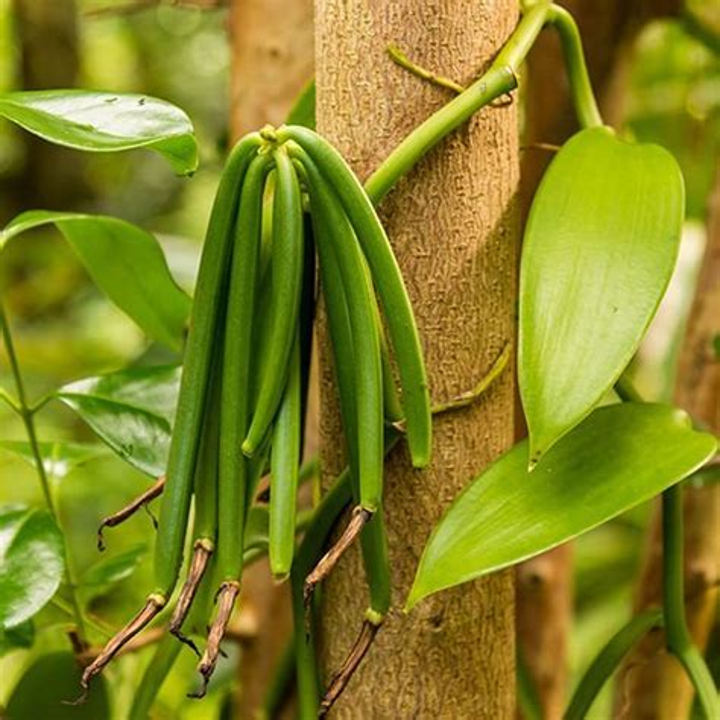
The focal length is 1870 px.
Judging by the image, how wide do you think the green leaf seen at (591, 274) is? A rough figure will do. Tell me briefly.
The green leaf seen at (591, 274) is approximately 6 cm in width.
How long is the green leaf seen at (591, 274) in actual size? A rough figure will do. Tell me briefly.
The span of the green leaf seen at (591, 274) along its longest direction is 13 cm.
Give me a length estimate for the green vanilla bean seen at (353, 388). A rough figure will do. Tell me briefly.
Physically, the green vanilla bean seen at (353, 388) is about 17 cm in length.
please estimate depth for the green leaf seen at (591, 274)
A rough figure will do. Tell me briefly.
The camera sees the green leaf seen at (591, 274) at a depth of 71 cm.
